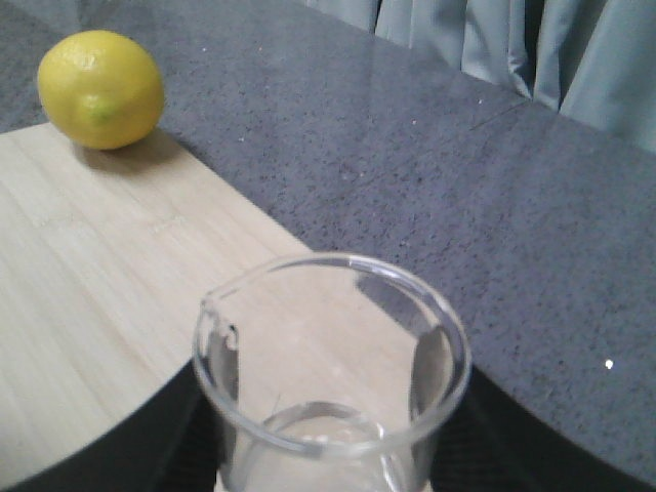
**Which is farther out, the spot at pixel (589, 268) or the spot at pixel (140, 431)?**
The spot at pixel (589, 268).

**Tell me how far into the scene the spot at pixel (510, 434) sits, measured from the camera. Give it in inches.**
Approx. 3.0 inches.

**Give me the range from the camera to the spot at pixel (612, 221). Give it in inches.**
Approx. 13.2 inches.

